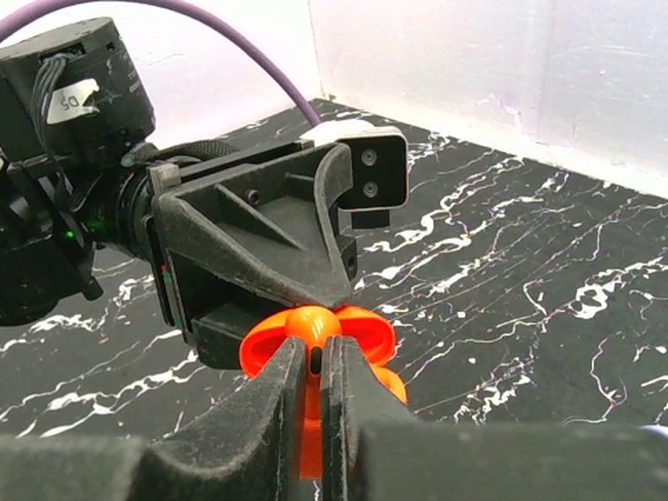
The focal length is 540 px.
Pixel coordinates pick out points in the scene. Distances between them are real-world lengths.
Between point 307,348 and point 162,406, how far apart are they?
26.5cm

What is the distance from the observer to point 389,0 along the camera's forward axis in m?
0.721

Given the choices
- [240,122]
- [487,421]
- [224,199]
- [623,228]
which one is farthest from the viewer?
[240,122]

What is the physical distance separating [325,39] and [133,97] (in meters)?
0.647

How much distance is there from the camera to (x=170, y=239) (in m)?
0.205

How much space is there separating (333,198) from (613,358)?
23.7 centimetres

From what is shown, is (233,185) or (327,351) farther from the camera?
(233,185)

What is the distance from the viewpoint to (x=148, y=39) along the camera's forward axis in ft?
2.338

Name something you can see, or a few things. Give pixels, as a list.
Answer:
- red charging case (366, 336)

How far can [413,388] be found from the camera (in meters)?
0.355

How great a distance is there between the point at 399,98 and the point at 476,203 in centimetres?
28.9

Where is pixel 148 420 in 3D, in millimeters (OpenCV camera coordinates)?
(-125, 115, 362)

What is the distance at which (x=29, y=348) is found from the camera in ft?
1.457

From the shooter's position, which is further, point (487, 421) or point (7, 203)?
point (487, 421)

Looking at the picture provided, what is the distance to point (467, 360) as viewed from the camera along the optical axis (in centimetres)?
36.9

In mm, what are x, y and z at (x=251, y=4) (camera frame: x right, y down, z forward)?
(-115, -345, 787)

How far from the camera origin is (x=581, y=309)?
0.396 meters

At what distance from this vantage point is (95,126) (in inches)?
10.03
